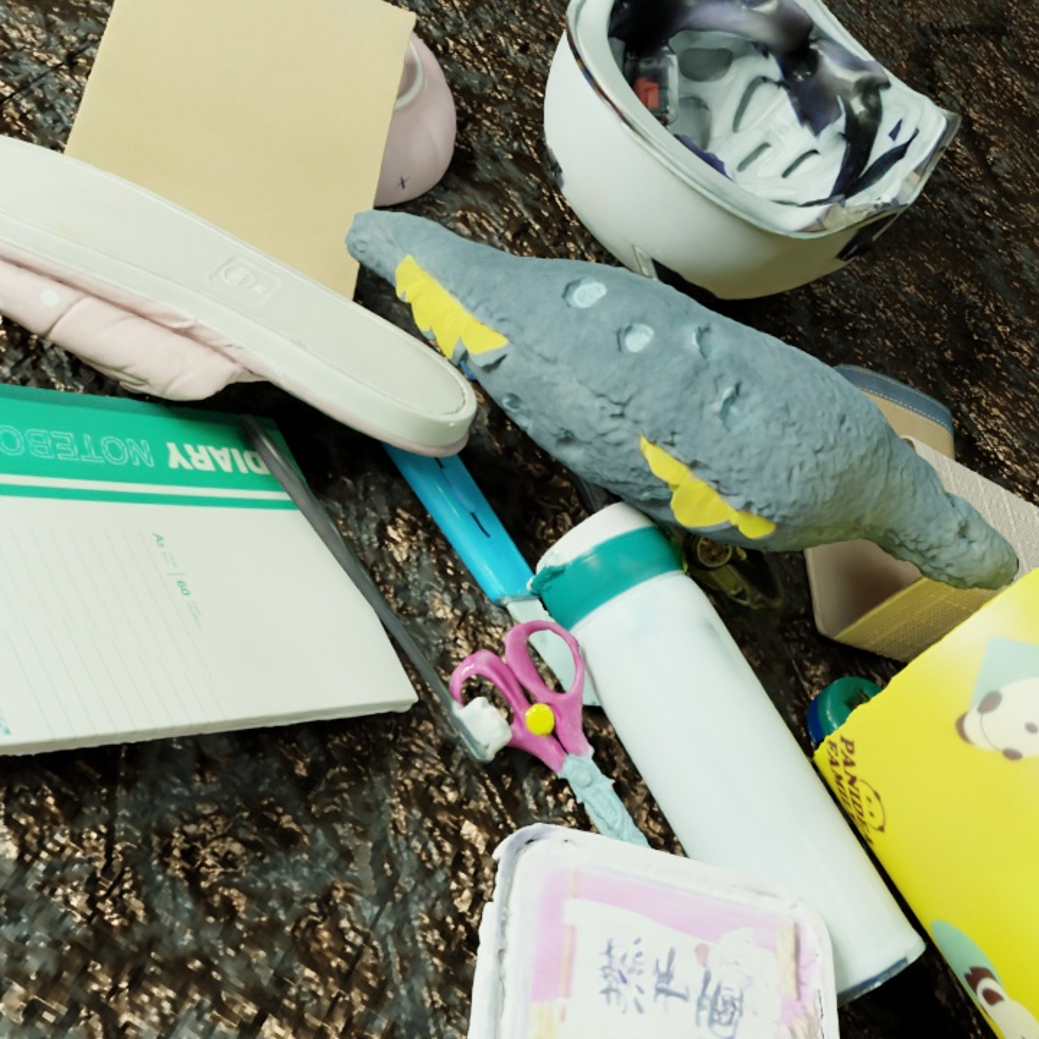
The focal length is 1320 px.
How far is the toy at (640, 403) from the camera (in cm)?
58.9
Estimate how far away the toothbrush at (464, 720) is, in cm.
55.6
